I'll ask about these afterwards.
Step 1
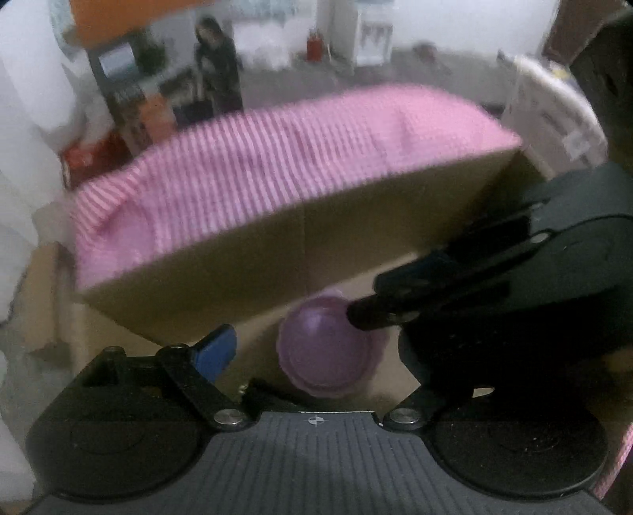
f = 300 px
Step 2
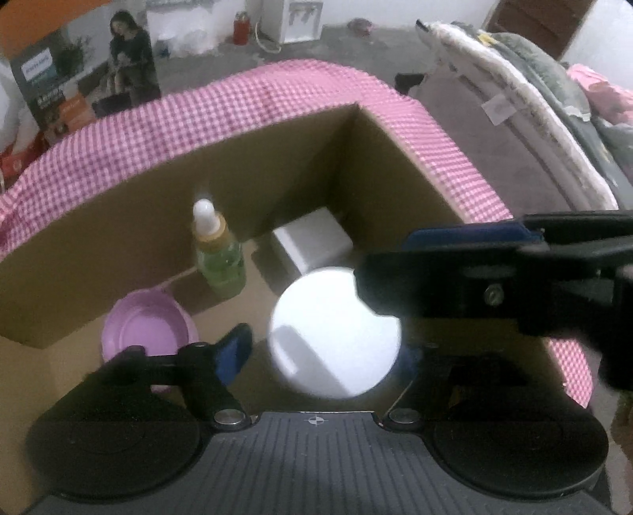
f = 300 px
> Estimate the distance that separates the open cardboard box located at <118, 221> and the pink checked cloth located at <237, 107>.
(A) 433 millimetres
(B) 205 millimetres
B
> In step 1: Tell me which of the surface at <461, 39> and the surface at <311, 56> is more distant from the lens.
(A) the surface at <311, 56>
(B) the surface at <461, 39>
B
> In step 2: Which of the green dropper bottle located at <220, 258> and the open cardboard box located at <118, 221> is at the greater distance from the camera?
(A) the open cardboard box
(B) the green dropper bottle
B
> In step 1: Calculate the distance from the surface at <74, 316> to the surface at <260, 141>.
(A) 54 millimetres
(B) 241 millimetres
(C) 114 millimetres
B
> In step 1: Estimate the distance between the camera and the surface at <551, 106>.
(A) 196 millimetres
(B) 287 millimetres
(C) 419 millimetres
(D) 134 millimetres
C
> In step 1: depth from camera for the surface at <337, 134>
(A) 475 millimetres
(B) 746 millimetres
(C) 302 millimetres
C
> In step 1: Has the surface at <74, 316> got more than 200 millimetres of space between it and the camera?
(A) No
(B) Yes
A
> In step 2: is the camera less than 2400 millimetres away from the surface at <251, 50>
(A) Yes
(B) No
A
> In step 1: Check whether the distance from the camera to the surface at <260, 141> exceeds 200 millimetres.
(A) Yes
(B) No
A
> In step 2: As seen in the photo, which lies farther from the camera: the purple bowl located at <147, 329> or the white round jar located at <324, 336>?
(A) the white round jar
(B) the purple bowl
B
